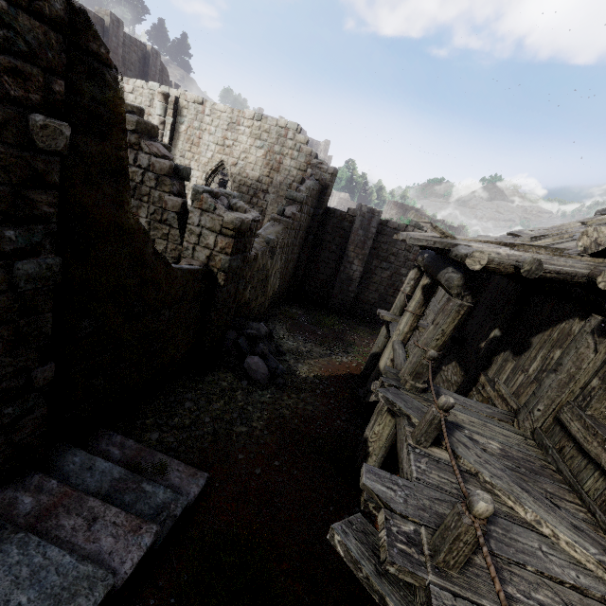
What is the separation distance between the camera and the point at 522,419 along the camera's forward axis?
17.5 ft

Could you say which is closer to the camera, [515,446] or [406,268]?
[515,446]

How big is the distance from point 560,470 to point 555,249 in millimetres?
4177

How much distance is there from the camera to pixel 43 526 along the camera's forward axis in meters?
3.58

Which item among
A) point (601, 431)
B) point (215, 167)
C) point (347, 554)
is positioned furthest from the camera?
point (215, 167)

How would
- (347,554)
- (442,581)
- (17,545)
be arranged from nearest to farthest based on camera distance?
(442,581) → (347,554) → (17,545)

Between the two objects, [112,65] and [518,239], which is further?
[518,239]

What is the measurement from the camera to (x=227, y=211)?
7.53m

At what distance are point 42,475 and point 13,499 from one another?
1.18 feet

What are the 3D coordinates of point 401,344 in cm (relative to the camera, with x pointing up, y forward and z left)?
(-103, 759, -245)

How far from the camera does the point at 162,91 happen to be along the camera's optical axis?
16328mm

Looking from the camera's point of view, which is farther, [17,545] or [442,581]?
[17,545]

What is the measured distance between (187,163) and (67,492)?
1776 centimetres

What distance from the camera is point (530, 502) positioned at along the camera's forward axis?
3518 mm

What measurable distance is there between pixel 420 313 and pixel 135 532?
6.86 meters

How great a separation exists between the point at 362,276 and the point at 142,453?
15.2 m

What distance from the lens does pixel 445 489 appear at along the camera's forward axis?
11.5 ft

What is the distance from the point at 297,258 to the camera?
16.8 m

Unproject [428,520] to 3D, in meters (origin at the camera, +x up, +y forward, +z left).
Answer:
(-2.20, 3.07, -1.27)

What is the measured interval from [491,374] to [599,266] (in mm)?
3332

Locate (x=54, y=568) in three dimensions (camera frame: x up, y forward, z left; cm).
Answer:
(-267, 305, 250)

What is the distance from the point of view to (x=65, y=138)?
3125mm

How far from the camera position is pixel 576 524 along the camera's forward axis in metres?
3.37
